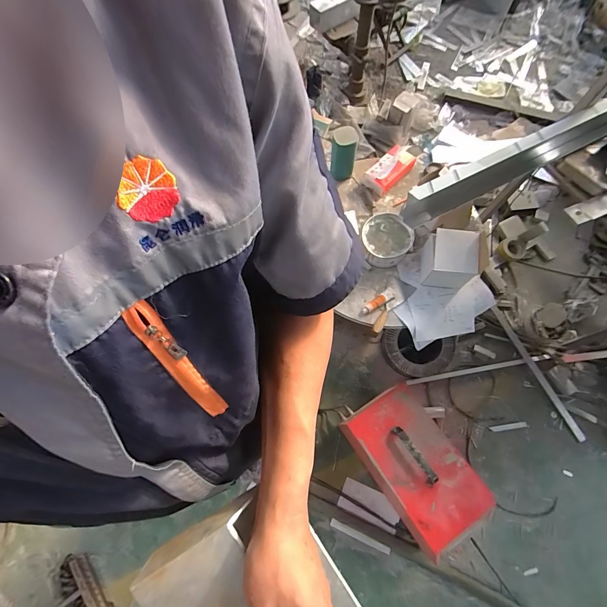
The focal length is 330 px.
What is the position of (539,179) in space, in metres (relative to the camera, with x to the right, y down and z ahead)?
(1.137, -0.590, 1.602)

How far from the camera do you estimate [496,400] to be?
4.282 ft

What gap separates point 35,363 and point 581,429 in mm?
1707

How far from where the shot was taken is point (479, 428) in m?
1.29

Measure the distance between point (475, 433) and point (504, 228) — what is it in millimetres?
926

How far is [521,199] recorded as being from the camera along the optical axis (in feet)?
4.97

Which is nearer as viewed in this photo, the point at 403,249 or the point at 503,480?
the point at 403,249

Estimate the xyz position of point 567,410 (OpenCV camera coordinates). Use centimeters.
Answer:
(105.5, 43.0, 129.2)

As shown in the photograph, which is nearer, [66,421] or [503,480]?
[66,421]

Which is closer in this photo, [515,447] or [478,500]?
[478,500]

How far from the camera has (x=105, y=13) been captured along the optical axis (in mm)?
129

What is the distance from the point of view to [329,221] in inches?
10.00

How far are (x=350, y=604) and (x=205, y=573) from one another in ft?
0.52

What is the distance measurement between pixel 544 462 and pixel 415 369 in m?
0.59

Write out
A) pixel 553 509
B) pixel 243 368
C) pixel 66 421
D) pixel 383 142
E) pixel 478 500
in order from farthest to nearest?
pixel 383 142 > pixel 553 509 > pixel 478 500 > pixel 243 368 > pixel 66 421

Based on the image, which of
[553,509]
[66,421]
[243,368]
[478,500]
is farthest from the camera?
[553,509]

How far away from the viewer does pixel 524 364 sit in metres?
1.36

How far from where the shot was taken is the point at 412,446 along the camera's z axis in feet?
3.17

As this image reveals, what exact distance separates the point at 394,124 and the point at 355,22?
18.70 inches

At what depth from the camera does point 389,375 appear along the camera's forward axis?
1.39m

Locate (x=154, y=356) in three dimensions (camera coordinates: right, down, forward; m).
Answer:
(-0.092, 0.033, 0.199)

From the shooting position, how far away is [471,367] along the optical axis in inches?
54.29

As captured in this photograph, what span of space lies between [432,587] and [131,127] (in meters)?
1.55
